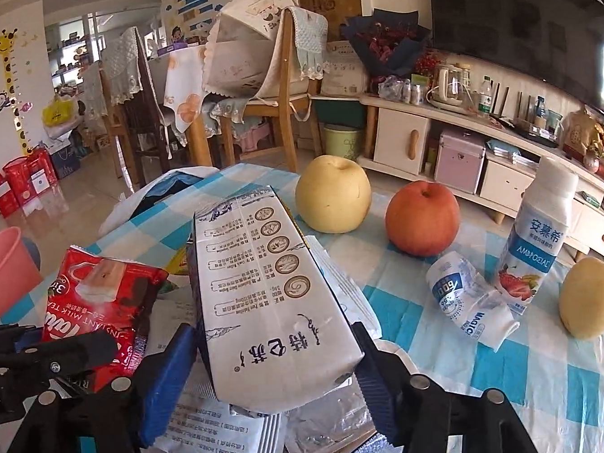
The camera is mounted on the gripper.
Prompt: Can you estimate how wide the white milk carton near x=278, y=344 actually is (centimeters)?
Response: About 5.4 centimeters

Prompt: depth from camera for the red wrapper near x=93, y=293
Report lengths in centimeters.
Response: About 13.5 centimeters

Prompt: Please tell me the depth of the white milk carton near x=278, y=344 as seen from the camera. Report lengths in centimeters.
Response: About 9.5 centimeters

